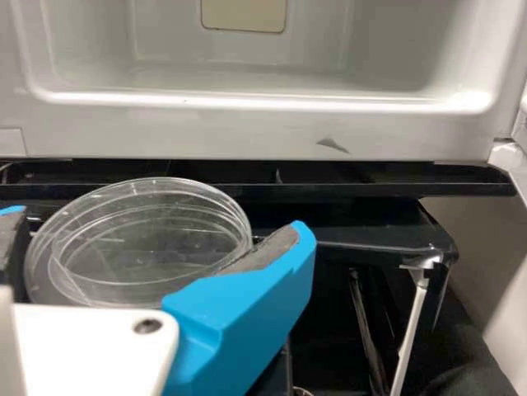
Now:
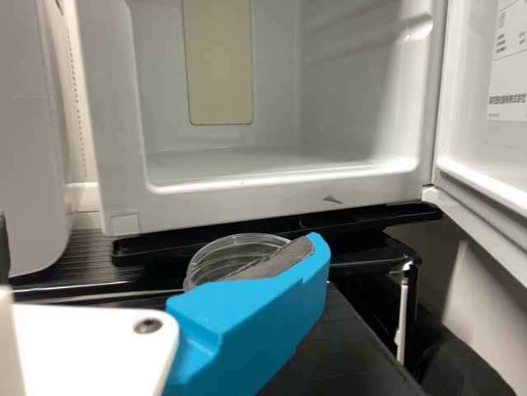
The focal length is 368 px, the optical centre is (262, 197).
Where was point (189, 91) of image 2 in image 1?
out of view
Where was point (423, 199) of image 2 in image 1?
[491, 161]
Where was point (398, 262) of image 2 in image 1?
[419, 255]
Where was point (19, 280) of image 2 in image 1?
out of view
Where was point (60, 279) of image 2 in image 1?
out of view
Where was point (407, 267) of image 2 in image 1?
[429, 265]
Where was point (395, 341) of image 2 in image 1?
[399, 353]
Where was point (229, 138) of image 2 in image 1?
[251, 50]
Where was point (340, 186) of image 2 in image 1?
[348, 124]
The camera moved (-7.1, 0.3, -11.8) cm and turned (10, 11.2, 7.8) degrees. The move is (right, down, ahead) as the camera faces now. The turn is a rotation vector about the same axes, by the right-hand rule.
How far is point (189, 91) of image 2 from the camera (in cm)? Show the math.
Same point in image 1: out of view, so can't triangulate
Estimated depth: about 55.3 cm
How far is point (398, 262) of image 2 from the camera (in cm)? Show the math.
Same point in image 1: (419, 255)
Lens distortion: small
Corrected for the turn = (419, 255) rotated by (-10, -11.2, -7.8) degrees = (354, 300)
Disparity in x = 354 - 398 = -44 px
Pixels from centre = 354 - 262 = 92 px
Depth = (focal length * move right - pixels from centre * move ahead) / disparity = (368 * (-7.1) - 92 * (-11.8)) / (-44) = (-2612.8 - (-1085.6)) / (-44) = -1527.2 / (-44) = 34.7 cm
